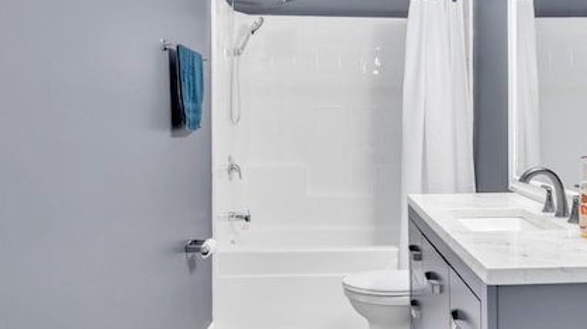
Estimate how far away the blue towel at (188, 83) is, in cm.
251.2
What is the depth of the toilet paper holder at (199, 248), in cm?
270.1
